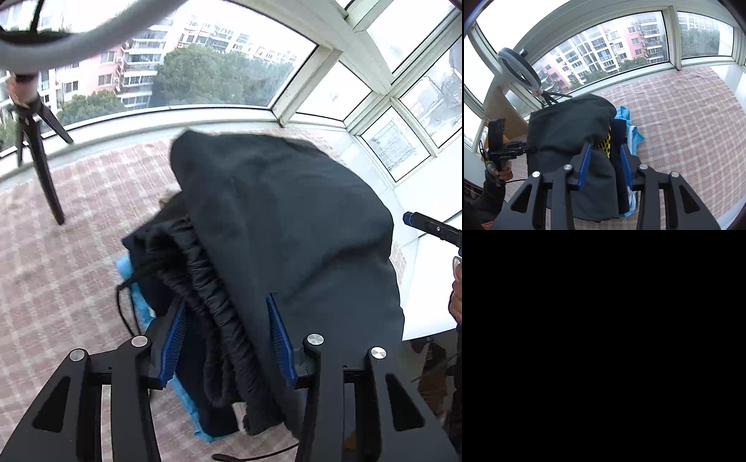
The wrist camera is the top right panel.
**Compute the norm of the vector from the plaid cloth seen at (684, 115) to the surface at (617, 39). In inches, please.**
14.9 in.

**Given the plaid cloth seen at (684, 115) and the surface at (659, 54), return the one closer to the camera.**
The plaid cloth seen at (684, 115).

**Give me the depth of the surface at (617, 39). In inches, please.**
13.9 in.

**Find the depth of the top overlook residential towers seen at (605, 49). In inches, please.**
15.5 in.

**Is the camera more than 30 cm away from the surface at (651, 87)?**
Yes.

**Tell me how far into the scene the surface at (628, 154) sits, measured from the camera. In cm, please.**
9.3 cm.

